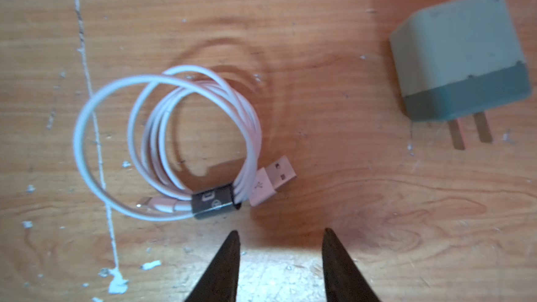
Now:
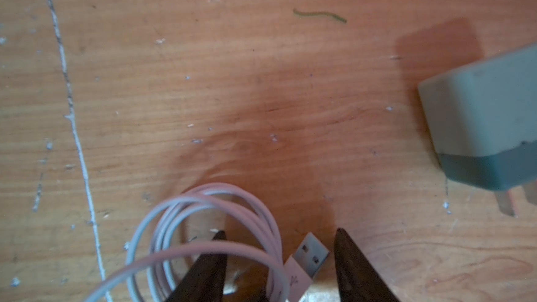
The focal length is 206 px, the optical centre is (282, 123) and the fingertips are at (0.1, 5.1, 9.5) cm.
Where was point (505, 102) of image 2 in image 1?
[456, 40]
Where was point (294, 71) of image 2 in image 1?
[279, 19]
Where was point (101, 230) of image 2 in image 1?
[103, 149]
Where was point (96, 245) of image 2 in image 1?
[99, 162]
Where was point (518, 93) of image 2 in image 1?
[468, 33]
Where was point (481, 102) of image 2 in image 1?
[435, 40]
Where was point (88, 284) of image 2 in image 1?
[91, 194]
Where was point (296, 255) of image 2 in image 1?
[267, 168]
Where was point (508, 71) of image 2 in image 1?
[462, 13]
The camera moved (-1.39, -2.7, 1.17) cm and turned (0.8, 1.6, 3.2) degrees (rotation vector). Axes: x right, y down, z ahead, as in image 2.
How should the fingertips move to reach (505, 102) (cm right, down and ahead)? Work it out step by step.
Match in image 1: (456, 40)
Lens distortion: small
With the camera's turn undone = (456, 40) rotated by (-0.8, -1.6, -3.2) degrees = (441, 36)
Parallax in y = 36 - 102 = -66 px
Pixels from centre = 36 - 123 = -87 px
Depth = (focal length * move down - pixels from centre * move ahead) / parallax = (206 * (-2.7) - (-87) * 1.17) / (-66) = (-556.2 - (-101.79)) / (-66) = -454.41 / (-66) = 6.9 cm
Right of the camera = (x - centre x) * depth / focal length = (505 - 282) * 6.9 / 206 = 7.5 cm
Down from the camera = (y - centre y) * depth / focal length = (102 - 123) * 6.9 / 206 = -0.7 cm
Offset = (right, down, depth) - fingertips = (7.5, -0.7, 6.9) - (0.1, 5.1, 9.5) = (7.4, -5.8, -2.6) cm
If I closed now, would that point be between the fingertips? no
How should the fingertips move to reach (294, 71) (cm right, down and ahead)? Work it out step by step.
Match in image 1: (279, 19)
Lens distortion: small, but non-square pixels can throw off triangulation
Estimated depth: about 10.0 cm
Right of the camera: about 0.6 cm
Down from the camera: about -2.3 cm
Offset = (right, down, depth) - fingertips = (0.6, -2.3, 10.0) - (0.1, 5.1, 9.5) = (0.5, -7.4, 0.5) cm
If I closed now, would that point be between the fingertips? no
